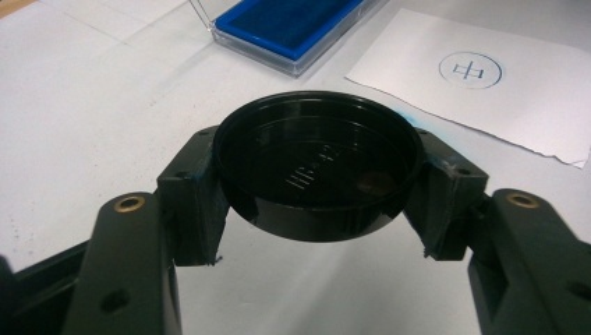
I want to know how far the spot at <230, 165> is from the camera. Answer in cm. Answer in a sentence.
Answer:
The depth of the spot at <230, 165> is 10.1 cm.
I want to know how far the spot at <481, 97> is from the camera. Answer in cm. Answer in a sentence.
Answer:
The depth of the spot at <481, 97> is 19.3 cm.
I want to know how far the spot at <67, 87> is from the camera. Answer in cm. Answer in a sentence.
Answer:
The depth of the spot at <67, 87> is 23.3 cm.
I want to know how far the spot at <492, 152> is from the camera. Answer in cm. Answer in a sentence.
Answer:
The depth of the spot at <492, 152> is 17.0 cm.
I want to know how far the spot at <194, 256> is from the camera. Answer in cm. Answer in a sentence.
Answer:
The depth of the spot at <194, 256> is 8.2 cm.
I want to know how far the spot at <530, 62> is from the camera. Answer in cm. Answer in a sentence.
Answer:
The depth of the spot at <530, 62> is 20.8 cm.
